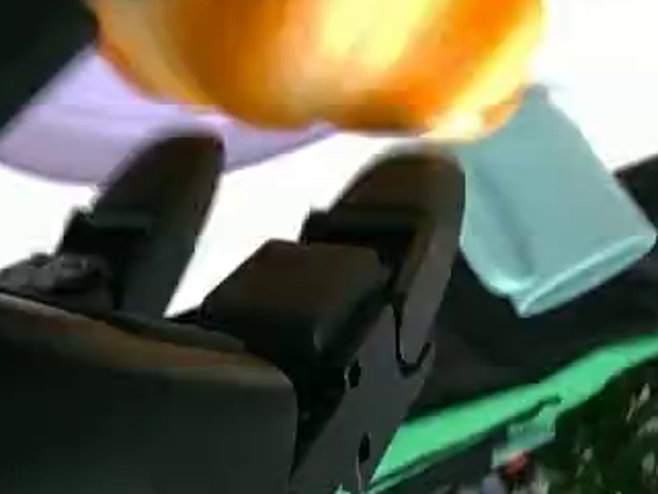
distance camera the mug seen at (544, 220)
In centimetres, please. It's 39.0 centimetres away.
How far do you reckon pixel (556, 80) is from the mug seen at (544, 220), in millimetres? approx 90 millimetres
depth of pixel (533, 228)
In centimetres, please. Maybe 38.9 centimetres.
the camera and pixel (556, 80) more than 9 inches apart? Yes.
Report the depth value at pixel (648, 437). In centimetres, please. About 360.4 centimetres from the camera.
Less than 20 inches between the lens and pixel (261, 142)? Yes.
